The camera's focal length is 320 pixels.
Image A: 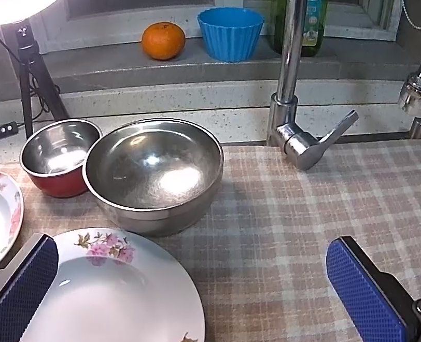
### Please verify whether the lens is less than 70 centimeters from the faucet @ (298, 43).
yes

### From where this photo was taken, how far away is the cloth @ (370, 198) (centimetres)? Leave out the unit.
37.1

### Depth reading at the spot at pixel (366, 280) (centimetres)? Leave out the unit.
8.4

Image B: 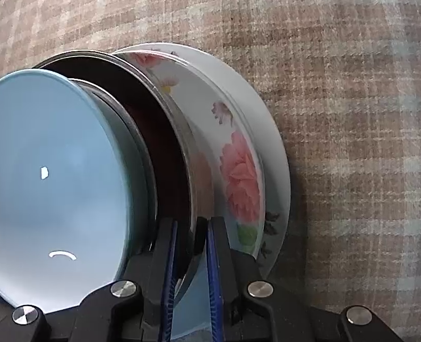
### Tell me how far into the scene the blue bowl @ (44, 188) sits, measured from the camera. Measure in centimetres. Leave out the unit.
13.4

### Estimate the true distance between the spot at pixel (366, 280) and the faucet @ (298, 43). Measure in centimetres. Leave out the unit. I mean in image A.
31.0

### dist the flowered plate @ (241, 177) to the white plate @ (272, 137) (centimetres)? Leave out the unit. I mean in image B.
3.4

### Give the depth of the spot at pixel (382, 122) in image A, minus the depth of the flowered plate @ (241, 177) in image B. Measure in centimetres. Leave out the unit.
37.0

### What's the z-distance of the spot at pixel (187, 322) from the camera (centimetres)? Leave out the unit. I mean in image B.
16.1

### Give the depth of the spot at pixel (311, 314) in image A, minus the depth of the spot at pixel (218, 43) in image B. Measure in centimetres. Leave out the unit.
6.0

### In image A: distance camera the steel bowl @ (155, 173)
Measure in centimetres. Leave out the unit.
36.5

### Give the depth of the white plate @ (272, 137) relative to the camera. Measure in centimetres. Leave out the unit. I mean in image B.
17.7

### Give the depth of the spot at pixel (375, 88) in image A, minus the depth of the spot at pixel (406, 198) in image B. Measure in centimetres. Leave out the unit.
38.0

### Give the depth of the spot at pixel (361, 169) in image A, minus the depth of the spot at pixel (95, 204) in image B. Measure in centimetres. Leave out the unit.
28.2

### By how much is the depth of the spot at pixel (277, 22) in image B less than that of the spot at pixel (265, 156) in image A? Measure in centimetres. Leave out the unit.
22.2

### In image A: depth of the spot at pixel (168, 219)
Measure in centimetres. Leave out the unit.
28.3

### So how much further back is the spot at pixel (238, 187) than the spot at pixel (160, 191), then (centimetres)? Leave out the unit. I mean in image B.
3.9

